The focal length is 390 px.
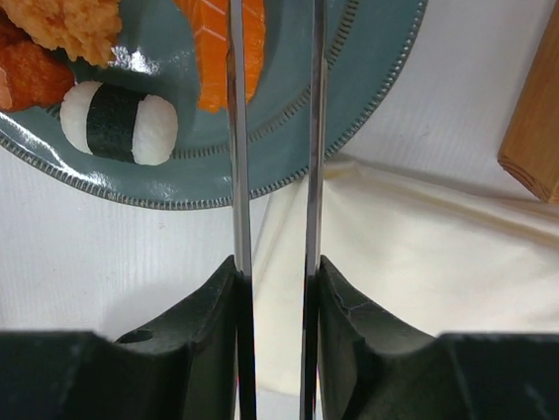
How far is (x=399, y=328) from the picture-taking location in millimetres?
78

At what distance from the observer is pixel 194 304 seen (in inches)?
3.67

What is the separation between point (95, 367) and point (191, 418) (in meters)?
0.034

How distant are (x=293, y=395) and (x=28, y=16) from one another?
28.6 cm

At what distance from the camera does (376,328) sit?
77 mm

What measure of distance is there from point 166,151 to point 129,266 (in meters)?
0.106

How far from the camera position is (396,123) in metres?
0.203

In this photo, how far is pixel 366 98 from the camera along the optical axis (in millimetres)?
176

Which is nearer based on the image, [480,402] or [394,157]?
[480,402]

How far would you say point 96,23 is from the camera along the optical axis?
0.143 metres

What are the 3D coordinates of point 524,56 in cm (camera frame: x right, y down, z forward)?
(11.9, -7.4, 18.6)

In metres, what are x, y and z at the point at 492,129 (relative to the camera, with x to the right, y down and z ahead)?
(0.114, -0.043, 0.205)

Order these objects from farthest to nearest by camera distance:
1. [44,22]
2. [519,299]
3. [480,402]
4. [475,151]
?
[519,299], [475,151], [44,22], [480,402]

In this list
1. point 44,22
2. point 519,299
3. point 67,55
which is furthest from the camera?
point 519,299

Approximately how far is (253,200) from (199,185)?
0.037m

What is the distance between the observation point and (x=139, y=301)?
265mm

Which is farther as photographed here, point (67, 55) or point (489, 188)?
point (489, 188)

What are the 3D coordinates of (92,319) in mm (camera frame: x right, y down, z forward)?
(-133, 78, 273)

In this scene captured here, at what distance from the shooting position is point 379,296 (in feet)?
0.807

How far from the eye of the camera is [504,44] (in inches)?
7.21

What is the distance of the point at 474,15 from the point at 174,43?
0.138m

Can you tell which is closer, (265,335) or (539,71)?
(539,71)

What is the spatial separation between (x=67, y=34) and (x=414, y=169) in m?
0.175
